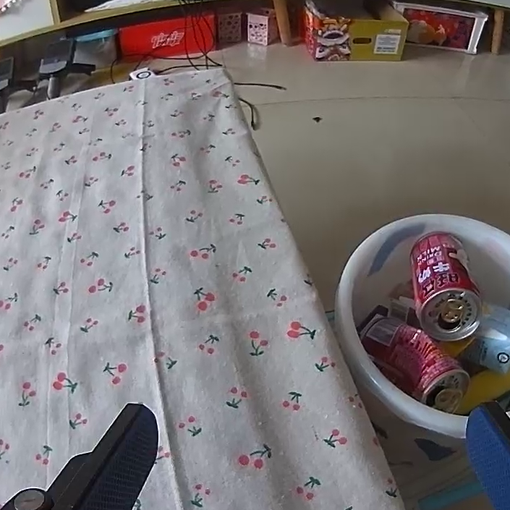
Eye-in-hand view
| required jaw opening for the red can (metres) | 0.047 |
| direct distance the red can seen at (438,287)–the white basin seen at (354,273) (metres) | 0.062 |
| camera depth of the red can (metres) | 0.309 |
